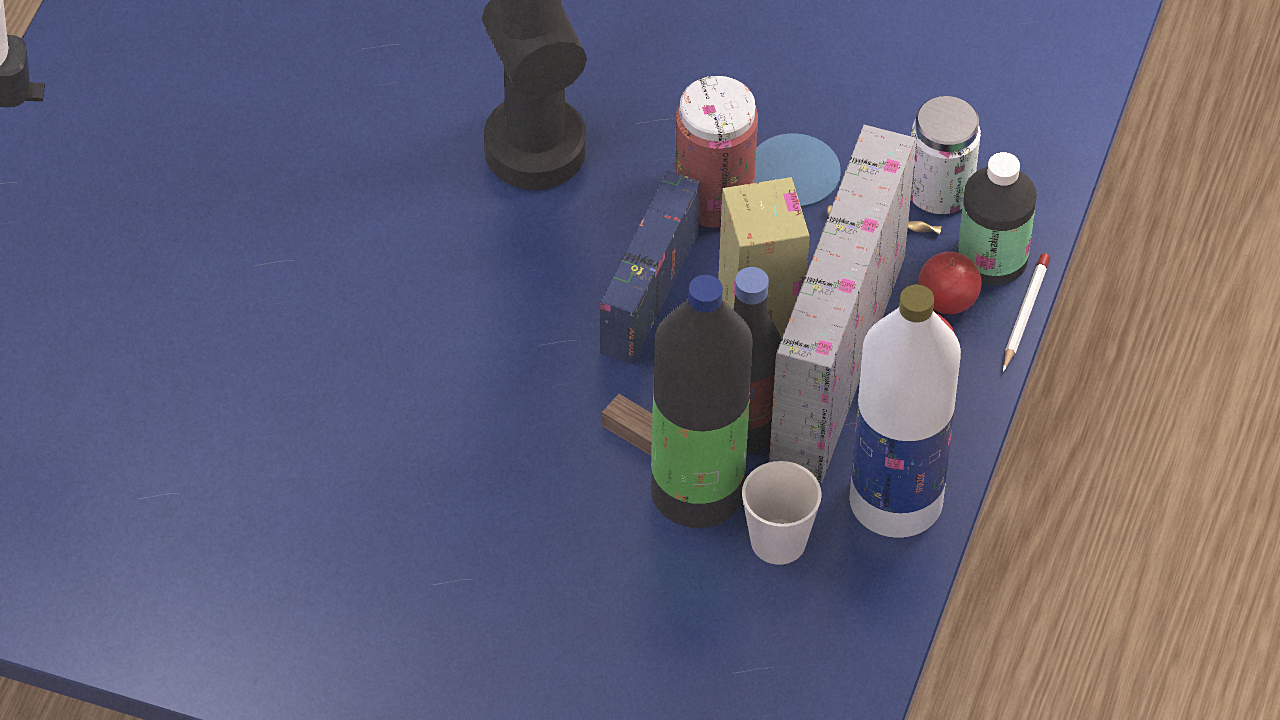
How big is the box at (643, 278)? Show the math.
Actual size ≈ 19.0 cm
Edge pixels: (606, 354), (693, 179)
Apparent size = √((693 − 606)² + (354 − 179)²) = 195 px
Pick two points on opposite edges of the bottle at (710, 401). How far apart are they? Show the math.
Actual size ≈ 8.6 cm
Edge pixels: (653, 398), (748, 404)
Apparent size = √((748 − 653)² + (404 − 398)²) = 95 px
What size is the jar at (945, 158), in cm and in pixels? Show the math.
Actual size ≈ 12.0 cm
Edge pixels: (945, 96), (945, 213)
Apparent size = 213 − 96 = 117 px
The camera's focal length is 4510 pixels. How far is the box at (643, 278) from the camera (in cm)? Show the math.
Distance from the camera = focal length × actual size ÷ apparent size = 4510 × 19.0 ÷ 195 = 439.4 cm
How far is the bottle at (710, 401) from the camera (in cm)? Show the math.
Distance from the camera = focal length × actual size ÷ apparent size = 4510 × 8.6 ÷ 95 = 408.3 cm
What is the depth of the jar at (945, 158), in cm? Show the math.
Distance from the camera = focal length × actual size ÷ apparent size = 4510 × 12.0 ÷ 117 = 462.6 cm
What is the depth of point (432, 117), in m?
4.493
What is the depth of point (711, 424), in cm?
407.2
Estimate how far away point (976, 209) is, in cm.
430.3
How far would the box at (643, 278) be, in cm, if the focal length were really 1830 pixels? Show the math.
Distance from the camera = focal length × actual size ÷ apparent size = 1830 × 19.0 ÷ 195 = 178.3 cm
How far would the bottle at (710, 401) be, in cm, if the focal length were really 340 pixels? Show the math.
Distance from the camera = focal length × actual size ÷ apparent size = 340 × 8.6 ÷ 95 = 30.8 cm
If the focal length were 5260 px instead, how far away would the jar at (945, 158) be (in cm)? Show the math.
Distance from the camera = focal length × actual size ÷ apparent size = 5260 × 12.0 ÷ 117 = 539.5 cm
